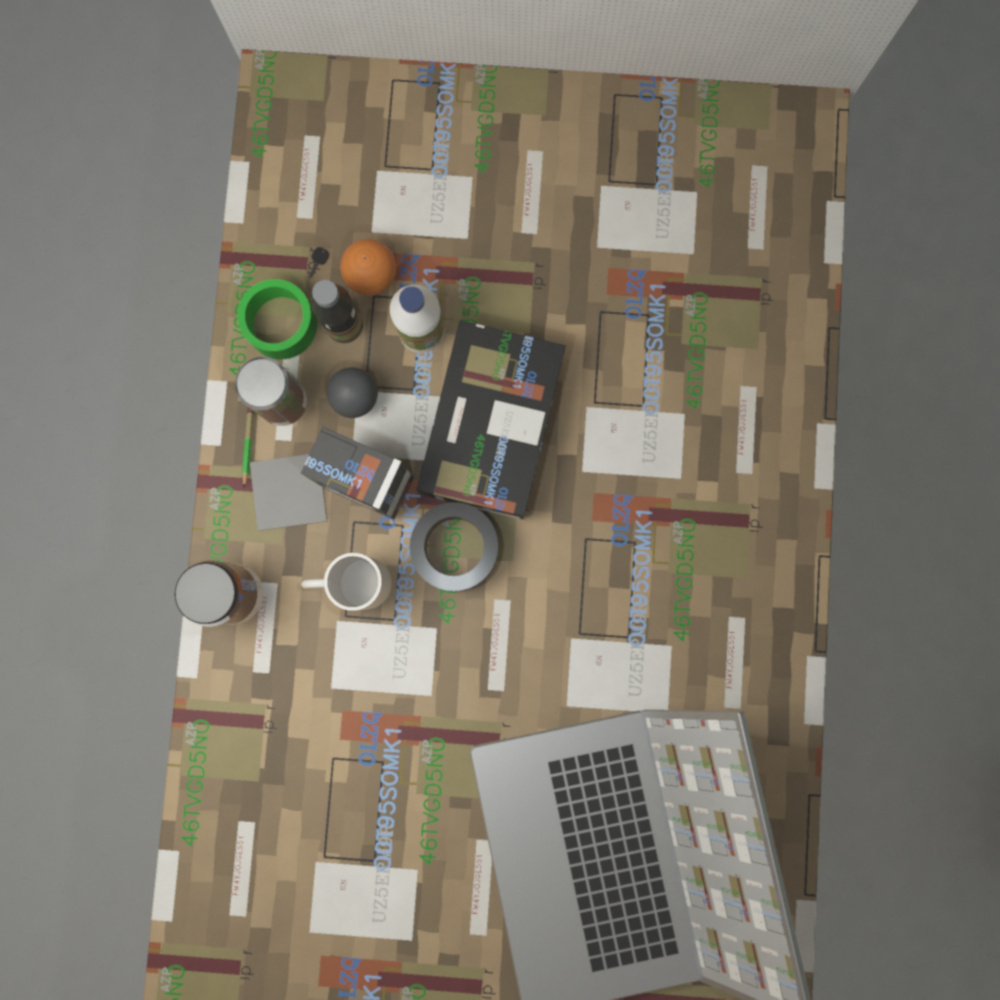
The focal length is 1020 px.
What depth would a depth sensor at the camera report for the pencil @ 247,445, in feet? Answer in JSON.

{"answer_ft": 4}

The bottle @ 417,318 is how far from the camera, in feet? Answer in JSON.

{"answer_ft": 4}

Tell me the distance between the camera and the spot at 257,522. I need it in feet. Answer in JSON.

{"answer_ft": 4}

